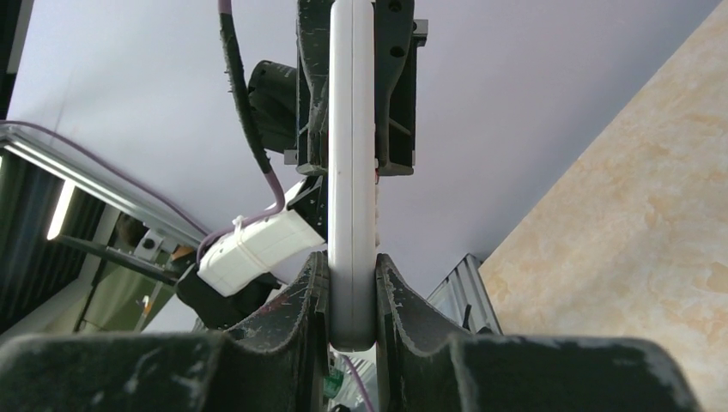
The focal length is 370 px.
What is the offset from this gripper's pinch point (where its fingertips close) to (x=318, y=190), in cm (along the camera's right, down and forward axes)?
(-3.7, -3.6, 18.2)

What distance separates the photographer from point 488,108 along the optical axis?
65.8 cm

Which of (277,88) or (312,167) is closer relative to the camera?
(312,167)

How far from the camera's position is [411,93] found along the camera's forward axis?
0.214 m

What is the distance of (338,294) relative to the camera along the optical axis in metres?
0.121

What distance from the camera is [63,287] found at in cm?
368.5

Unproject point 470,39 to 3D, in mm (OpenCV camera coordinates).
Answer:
(178, -281, 615)

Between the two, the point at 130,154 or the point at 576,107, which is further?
the point at 130,154

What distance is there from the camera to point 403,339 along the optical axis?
0.221 ft

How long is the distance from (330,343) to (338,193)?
0.162 ft

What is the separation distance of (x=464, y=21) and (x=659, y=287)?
1.545 ft

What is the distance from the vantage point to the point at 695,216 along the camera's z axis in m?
0.388

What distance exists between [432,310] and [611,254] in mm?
473

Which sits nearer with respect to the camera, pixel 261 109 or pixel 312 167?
pixel 312 167

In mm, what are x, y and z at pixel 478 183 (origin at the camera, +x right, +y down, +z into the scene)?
(220, -49, 715)

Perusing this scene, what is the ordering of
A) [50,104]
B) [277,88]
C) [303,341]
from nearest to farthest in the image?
[303,341] → [277,88] → [50,104]

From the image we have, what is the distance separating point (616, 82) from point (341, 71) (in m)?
0.679

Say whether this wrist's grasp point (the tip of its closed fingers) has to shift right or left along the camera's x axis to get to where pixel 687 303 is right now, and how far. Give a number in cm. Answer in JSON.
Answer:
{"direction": "right", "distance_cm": 31.4}

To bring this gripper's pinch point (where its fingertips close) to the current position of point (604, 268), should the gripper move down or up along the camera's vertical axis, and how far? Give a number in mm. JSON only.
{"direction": "down", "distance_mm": 54}

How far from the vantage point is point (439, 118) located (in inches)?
26.41

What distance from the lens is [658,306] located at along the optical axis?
37.4 centimetres

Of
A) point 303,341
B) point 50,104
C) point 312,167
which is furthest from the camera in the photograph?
point 50,104

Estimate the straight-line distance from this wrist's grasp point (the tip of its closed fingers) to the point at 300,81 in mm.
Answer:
120

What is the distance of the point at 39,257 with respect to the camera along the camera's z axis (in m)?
3.276

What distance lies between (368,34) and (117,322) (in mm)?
4491

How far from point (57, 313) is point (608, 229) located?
15.277ft

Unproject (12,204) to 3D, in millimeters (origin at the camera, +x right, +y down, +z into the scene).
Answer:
(-2642, -28, 2756)
